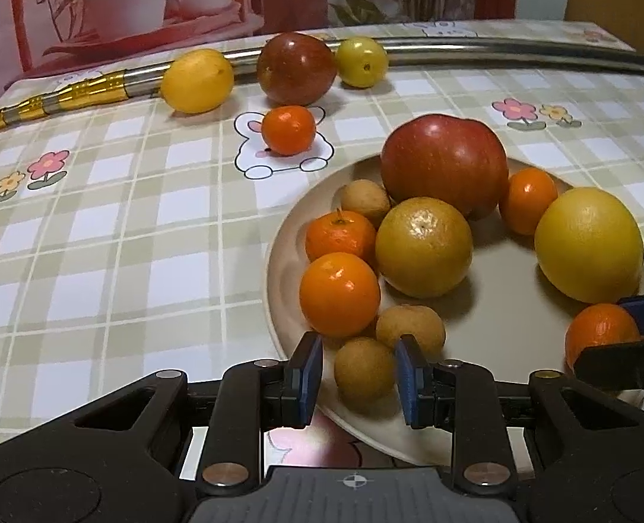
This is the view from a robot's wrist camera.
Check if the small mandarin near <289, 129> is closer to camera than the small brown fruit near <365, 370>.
no
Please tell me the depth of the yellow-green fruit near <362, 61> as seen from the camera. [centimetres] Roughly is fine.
approx. 35 cm
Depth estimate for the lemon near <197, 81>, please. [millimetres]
approx. 323 mm
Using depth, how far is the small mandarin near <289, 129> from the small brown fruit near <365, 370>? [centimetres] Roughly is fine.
approx. 19 cm
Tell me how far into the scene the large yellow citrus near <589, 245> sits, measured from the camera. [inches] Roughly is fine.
approx. 7 in
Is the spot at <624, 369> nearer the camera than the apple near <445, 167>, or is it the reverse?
the spot at <624, 369>
